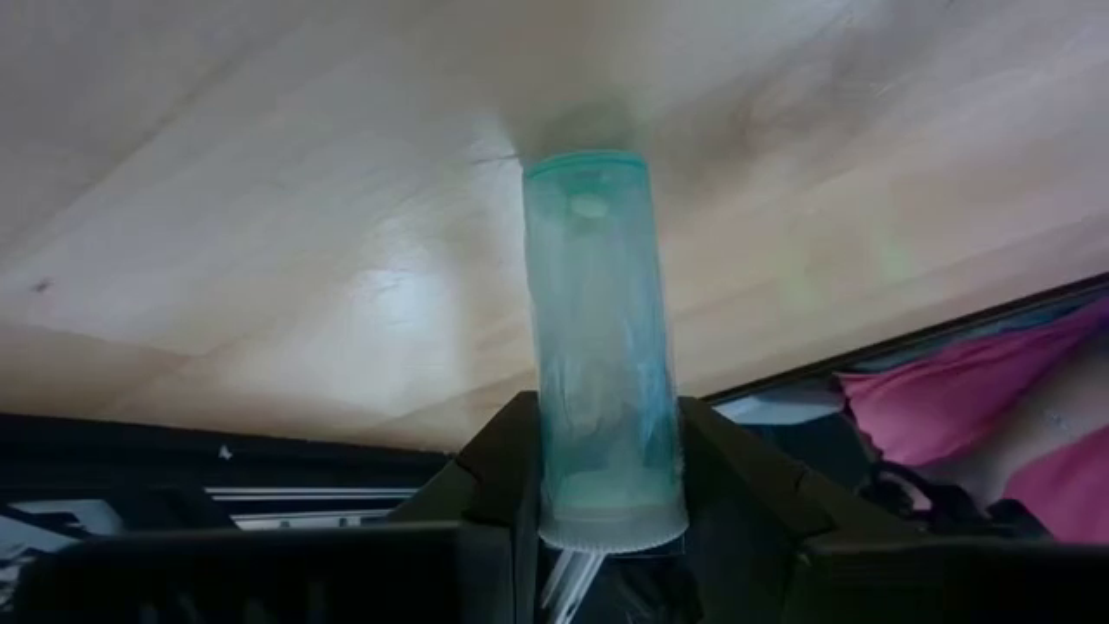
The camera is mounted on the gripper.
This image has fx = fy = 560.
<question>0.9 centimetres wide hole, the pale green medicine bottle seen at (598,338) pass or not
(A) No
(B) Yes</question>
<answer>A</answer>
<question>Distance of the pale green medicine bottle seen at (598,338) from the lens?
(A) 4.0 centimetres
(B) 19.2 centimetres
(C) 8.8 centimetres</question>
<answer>C</answer>
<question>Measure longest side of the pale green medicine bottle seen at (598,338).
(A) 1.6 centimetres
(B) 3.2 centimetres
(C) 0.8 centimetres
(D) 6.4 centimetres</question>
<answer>D</answer>
